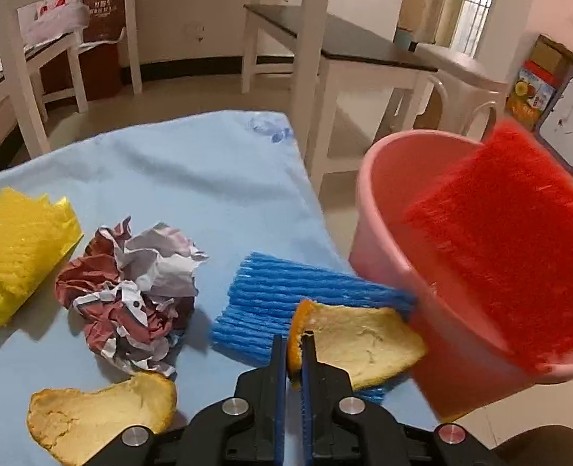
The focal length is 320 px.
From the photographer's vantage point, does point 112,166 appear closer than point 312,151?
Yes

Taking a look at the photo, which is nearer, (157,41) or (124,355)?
(124,355)

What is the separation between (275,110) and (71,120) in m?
0.980

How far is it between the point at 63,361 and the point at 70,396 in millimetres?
32

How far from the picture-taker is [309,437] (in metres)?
0.068

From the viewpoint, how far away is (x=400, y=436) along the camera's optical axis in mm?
61

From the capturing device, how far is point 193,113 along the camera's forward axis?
4.210 feet

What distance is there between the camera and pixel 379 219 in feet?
0.525

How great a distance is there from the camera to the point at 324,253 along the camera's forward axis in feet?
0.600

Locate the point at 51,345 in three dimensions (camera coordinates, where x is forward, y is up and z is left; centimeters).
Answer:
(13.4, -5.8, 12.9)

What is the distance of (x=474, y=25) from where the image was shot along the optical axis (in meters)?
2.152

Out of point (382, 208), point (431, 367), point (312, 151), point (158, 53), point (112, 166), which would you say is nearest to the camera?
point (431, 367)

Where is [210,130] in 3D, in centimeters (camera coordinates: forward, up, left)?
(25.0, 8.4, 6.2)

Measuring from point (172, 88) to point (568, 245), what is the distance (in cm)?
171.2

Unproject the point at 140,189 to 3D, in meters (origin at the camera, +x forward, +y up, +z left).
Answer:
(0.215, 0.033, 0.104)

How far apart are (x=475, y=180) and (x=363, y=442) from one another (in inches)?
3.26

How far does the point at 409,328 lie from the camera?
0.446ft

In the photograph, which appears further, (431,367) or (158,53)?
(158,53)

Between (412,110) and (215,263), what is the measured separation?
2.577 feet

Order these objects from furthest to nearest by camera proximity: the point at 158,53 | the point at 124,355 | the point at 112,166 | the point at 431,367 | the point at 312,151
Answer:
the point at 158,53, the point at 312,151, the point at 112,166, the point at 431,367, the point at 124,355

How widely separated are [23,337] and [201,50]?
1.743m

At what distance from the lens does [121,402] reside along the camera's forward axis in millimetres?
114

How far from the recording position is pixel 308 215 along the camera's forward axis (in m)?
0.202
